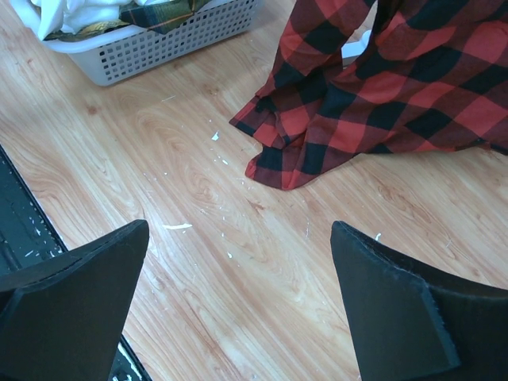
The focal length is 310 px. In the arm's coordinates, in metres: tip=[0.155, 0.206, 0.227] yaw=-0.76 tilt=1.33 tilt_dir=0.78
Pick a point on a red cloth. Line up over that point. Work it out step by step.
Red cloth: pixel (425, 89)
Going straight down, the gripper lands at: (220, 292)
Error right in the picture ≈ 0.231 m
Error up in the picture ≈ 0.221 m
Picture right, in the arm's axes = (cos(yaw), sin(yaw)) = (cos(-0.76), sin(-0.76)) = (0.725, -0.689)
Picture up, in the arm's axes = (-sin(yaw), cos(yaw)) = (0.689, 0.725)
Move = error right × picture right + error up × picture up = 0.231 × (0.725, -0.689) + 0.221 × (0.689, 0.725) = (0.320, 0.001) m
Goal = tip + move = (0.155, 0.206) + (0.320, 0.001) = (0.475, 0.207) m
Length of the move = √(0.320² + 0.001²) = 0.320 m
Lined up before the move (within 0.02 m)? 0.320 ≥ 0.02, so no
